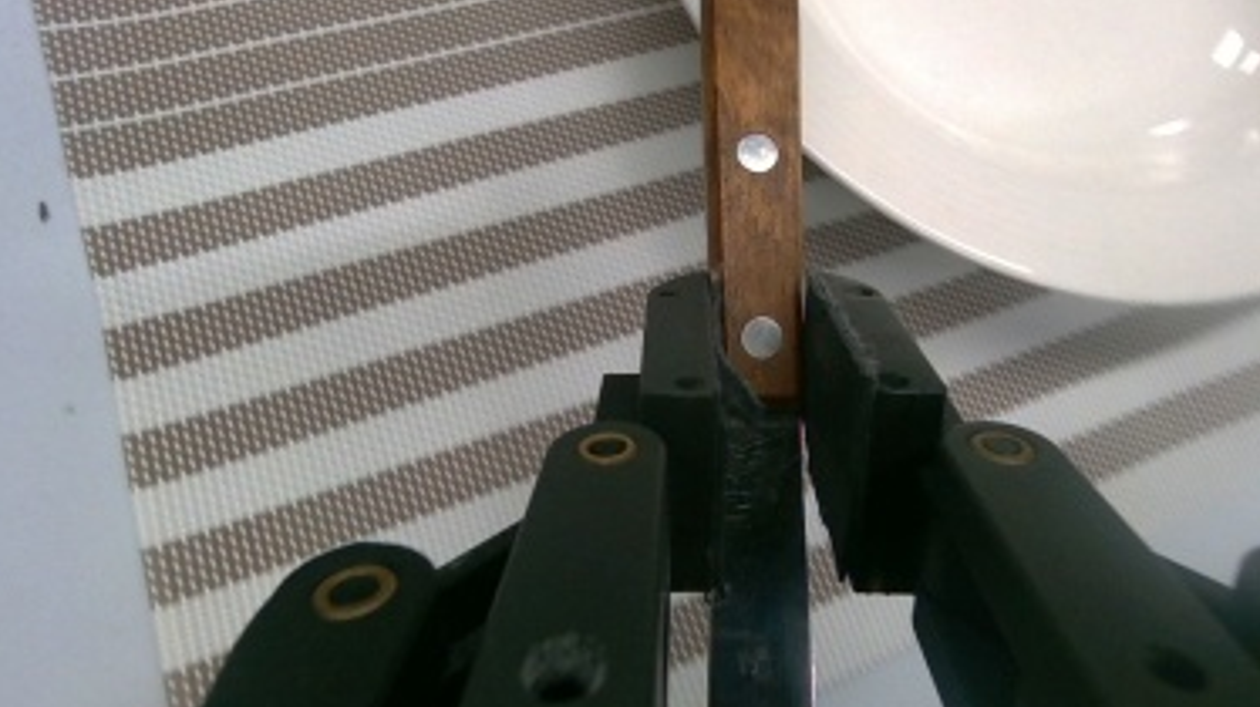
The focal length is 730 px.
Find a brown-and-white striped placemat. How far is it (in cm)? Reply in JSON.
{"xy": [379, 106], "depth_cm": 17.1}
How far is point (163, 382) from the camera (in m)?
0.148
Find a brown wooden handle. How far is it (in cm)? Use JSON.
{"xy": [766, 237], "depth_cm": 10.1}
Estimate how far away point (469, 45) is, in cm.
17.9
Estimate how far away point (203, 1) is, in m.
0.172
